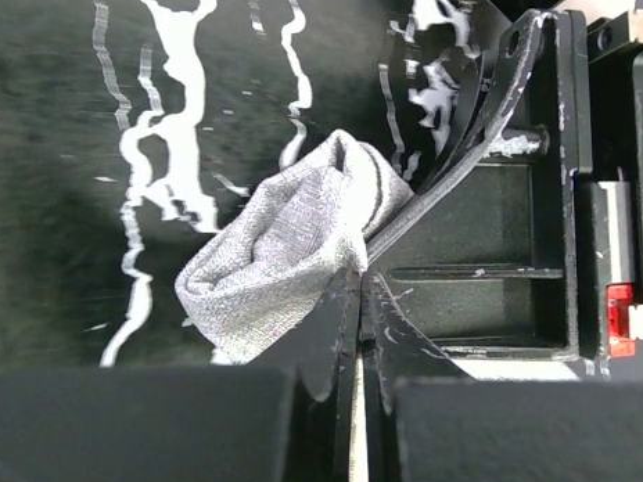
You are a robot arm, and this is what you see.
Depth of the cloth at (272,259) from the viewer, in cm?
I'd estimate 14.7cm.

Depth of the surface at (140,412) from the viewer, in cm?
I'd estimate 3.4cm.

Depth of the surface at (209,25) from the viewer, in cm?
I'd estimate 15.7cm.

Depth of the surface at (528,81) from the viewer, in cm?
I'd estimate 14.8cm.

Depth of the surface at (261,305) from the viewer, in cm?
I'd estimate 14.4cm.

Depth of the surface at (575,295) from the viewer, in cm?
I'd estimate 14.1cm.

